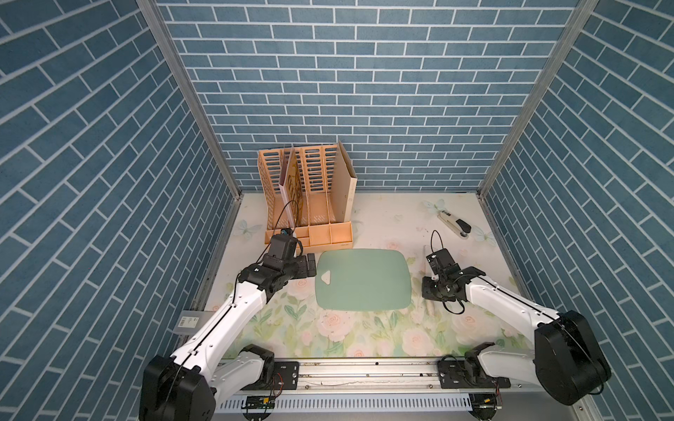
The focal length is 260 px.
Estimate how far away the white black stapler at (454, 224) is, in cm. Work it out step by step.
Actual span ≈ 14.9 cm
Edge pixels: (438, 213), (469, 234)
Span in the image = √((469 − 438)² + (234 − 213)²) = 37 px
Distance from the camera = focal length × actual span / span in the image = 260 × 14.9 / 37 = 104.7 cm
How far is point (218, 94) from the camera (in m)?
0.910
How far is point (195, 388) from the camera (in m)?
0.377
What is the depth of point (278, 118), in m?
0.985
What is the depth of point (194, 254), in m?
0.935
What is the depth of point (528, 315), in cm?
47.8
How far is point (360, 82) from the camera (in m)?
0.880
